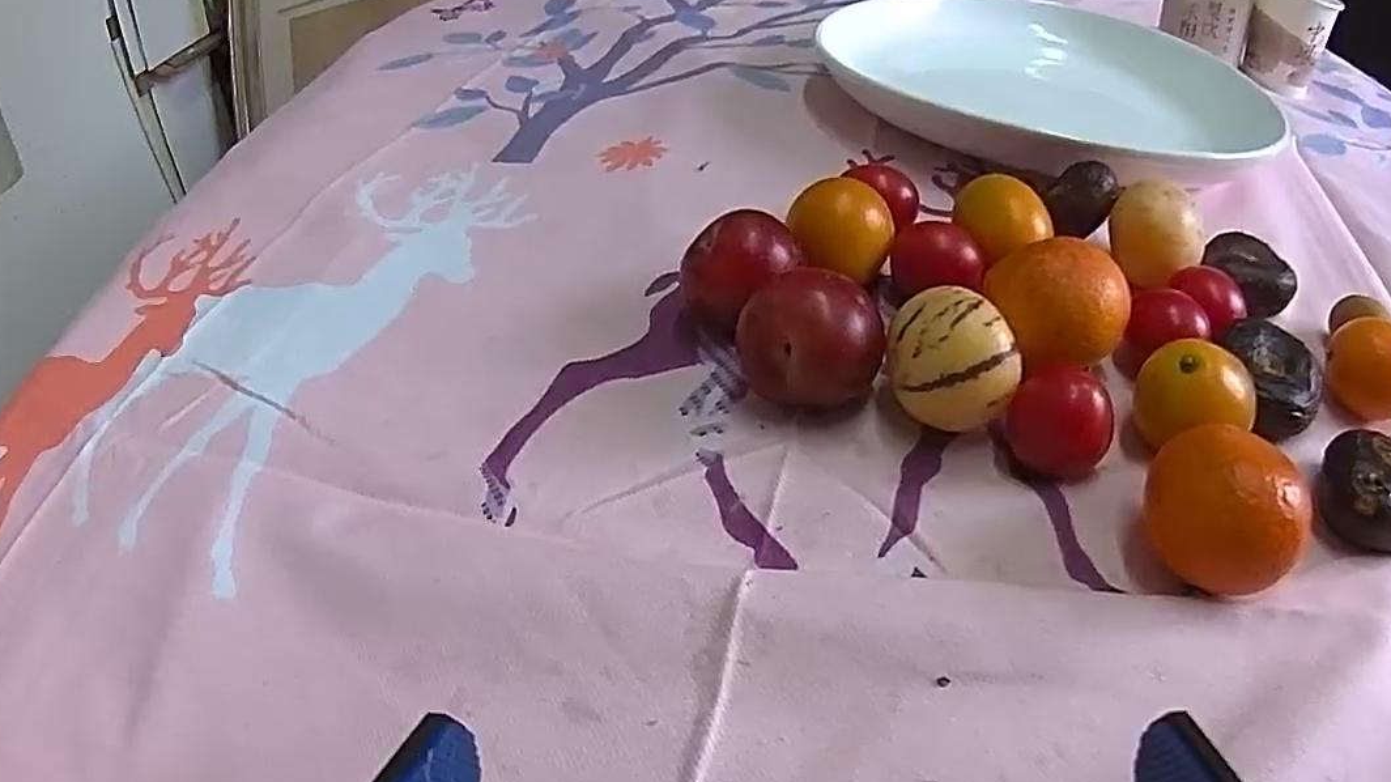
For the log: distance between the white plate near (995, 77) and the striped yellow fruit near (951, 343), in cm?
29.7 cm.
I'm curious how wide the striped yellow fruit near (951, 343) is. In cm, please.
3.4 cm.
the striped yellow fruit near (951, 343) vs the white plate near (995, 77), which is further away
The white plate.
